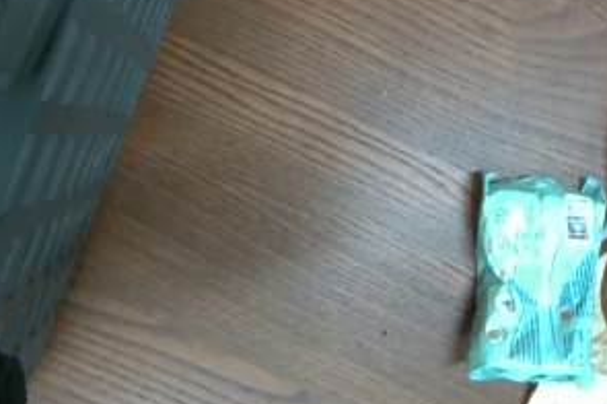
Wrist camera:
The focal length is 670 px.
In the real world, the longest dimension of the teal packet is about 118 mm.
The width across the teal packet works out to 70 mm.
